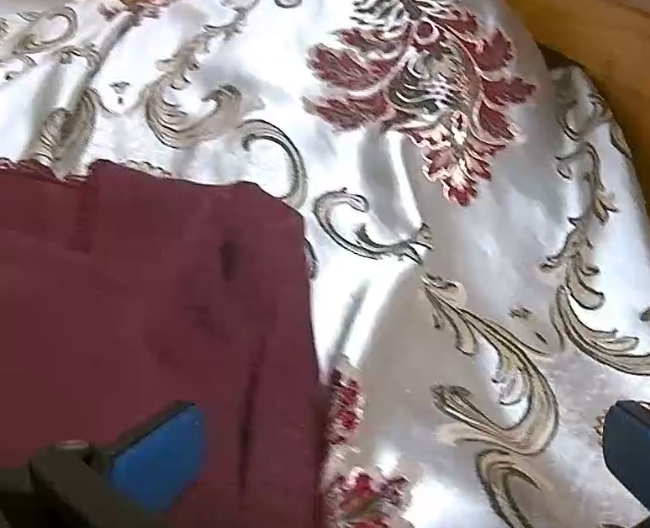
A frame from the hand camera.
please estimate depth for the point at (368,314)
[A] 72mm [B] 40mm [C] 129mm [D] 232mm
[D]
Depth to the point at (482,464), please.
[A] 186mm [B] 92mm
[A]
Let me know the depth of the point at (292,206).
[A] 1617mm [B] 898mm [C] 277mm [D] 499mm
[C]
